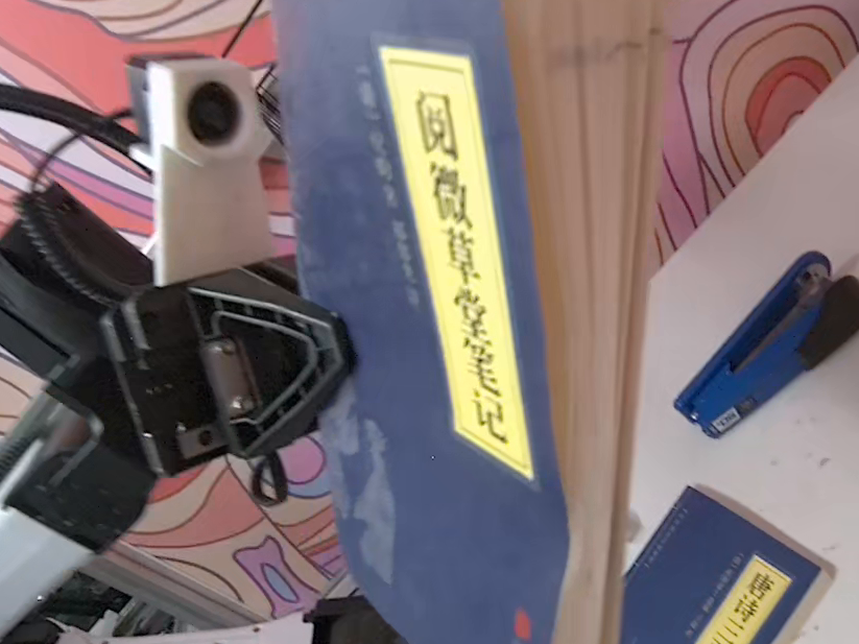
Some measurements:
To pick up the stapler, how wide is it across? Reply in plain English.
0.057 meters or so.
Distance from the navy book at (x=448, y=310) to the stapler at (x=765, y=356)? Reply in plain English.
I'd say 0.408 meters.
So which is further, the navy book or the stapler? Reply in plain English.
The stapler is further away.
